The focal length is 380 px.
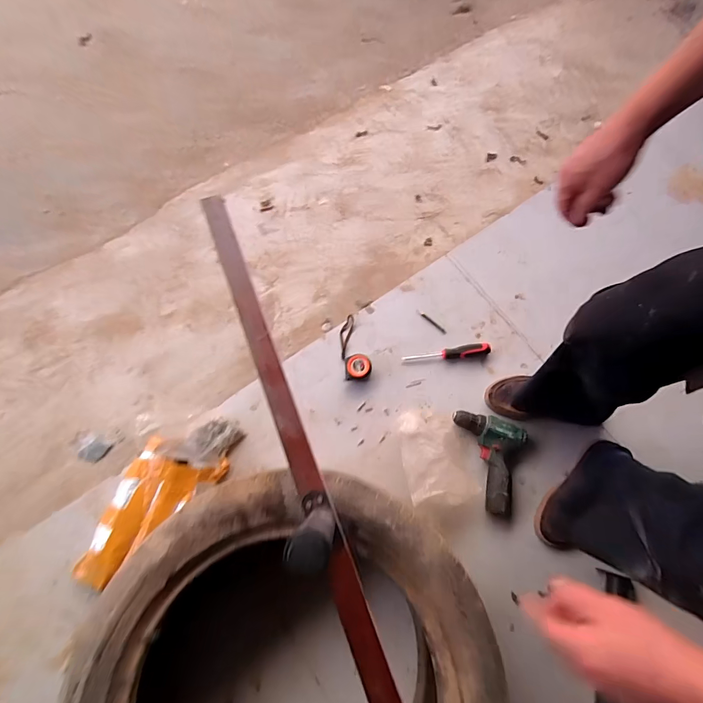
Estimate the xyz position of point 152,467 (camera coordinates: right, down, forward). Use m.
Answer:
(-0.403, 0.235, 0.763)

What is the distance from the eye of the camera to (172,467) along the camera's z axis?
29.91 inches

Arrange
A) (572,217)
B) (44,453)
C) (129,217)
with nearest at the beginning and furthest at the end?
1. (572,217)
2. (44,453)
3. (129,217)

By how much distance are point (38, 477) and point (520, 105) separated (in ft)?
5.950

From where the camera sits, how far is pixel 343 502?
0.584 metres

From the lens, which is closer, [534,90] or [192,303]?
[192,303]

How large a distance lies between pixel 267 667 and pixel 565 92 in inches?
72.97

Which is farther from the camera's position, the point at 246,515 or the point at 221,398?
the point at 221,398

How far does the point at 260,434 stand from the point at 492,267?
0.708 metres

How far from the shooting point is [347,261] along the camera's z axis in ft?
3.656

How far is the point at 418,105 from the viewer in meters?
1.348

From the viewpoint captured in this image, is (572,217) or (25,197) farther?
(25,197)

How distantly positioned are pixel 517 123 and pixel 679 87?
42.94 inches

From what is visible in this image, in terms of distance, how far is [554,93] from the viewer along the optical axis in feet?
4.328

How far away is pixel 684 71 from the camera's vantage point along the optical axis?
14.06 inches

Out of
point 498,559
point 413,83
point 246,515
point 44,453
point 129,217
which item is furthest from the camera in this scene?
point 413,83

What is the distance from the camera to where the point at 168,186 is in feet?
4.036

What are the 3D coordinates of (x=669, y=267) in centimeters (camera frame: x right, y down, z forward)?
(36.7, -9.7, 43.6)

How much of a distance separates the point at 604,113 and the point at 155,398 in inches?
64.25

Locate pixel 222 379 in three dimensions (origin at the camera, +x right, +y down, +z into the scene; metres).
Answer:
(-0.335, 0.072, 0.981)

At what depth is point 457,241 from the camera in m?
1.130

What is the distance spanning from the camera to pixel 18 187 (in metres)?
1.262

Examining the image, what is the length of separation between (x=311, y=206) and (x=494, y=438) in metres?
0.860
